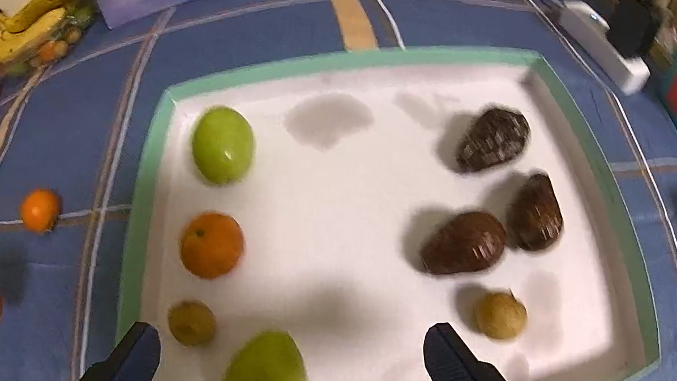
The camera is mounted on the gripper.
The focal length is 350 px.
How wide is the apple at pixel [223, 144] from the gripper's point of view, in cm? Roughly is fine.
4

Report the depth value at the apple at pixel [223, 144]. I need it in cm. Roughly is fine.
19

